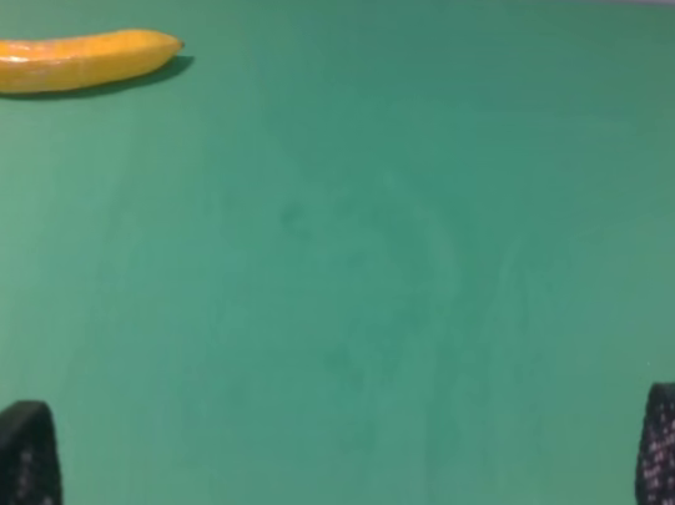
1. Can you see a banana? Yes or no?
yes
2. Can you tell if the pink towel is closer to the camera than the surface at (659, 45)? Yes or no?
I don't see any pink towel in this image.
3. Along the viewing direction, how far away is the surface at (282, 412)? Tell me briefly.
Depth: 39.9 cm.
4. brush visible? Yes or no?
no
